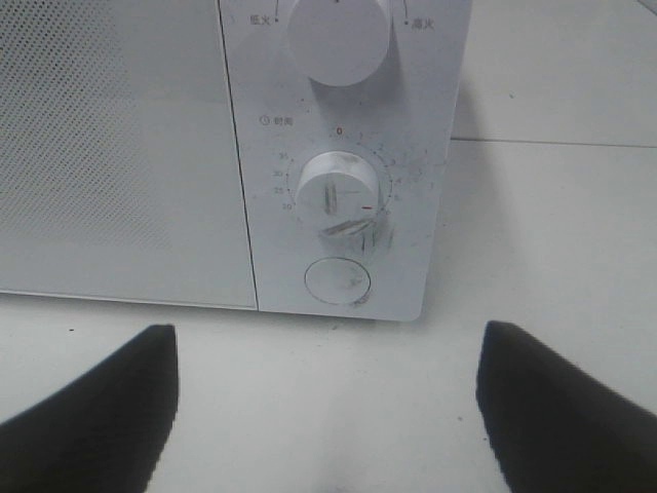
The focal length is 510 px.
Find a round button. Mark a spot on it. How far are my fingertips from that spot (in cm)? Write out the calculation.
Where the fingertips would meet: pixel (329, 359), depth ≈ 12.0 cm
Round button: pixel (338, 280), depth ≈ 27.6 cm
Ahead = object depth - fingertip depth = 27.6 - 12.0 = 15.6 cm
Right of the fingertips ≈ 0.5 cm
Down from the fingertips ≈ -0.2 cm
Total distance = sqrt(ahead^2 + right^2 + down^2) = sqrt(15.6^2 + 0.5^2 + (-0.2)^2) = 15.6 cm
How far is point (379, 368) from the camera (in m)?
0.288
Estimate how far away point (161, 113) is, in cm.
22.4
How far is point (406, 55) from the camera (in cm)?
19.7
